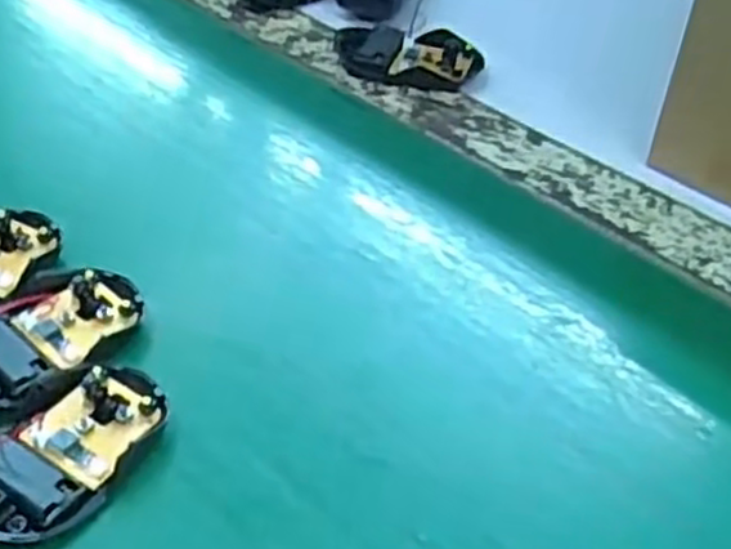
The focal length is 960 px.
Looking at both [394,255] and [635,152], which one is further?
[635,152]

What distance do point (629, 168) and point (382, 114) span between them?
0.150 m

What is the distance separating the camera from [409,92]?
61.0 cm

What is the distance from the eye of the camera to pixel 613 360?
0.444 m

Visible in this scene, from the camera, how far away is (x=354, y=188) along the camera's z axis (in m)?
0.534

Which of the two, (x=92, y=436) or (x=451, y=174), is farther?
(x=451, y=174)

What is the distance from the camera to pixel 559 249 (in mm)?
503

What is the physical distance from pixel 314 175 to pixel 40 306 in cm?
17.3

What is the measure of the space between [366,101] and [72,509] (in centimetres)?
33.3

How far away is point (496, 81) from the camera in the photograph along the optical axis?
62.5cm

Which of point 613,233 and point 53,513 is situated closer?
point 53,513

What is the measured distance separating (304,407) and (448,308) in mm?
95

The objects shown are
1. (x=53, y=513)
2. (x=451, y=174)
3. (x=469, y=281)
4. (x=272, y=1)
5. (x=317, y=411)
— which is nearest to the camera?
(x=53, y=513)

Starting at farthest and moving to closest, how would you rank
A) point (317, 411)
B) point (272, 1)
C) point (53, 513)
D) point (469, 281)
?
1. point (272, 1)
2. point (469, 281)
3. point (317, 411)
4. point (53, 513)

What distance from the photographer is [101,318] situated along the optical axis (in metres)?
0.446

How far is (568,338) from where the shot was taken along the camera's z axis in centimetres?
45.5

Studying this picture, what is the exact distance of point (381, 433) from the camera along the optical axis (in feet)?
1.318

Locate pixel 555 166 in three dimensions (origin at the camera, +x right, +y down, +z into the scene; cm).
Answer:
(10.8, -6.1, 55.5)

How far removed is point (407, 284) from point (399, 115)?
6.21 inches

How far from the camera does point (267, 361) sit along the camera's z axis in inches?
16.90

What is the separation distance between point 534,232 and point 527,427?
136 millimetres

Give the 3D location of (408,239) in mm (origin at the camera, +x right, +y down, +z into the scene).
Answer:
(22, -18, 501)

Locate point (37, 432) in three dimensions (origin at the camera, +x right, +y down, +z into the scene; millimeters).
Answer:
(-136, 66, 391)
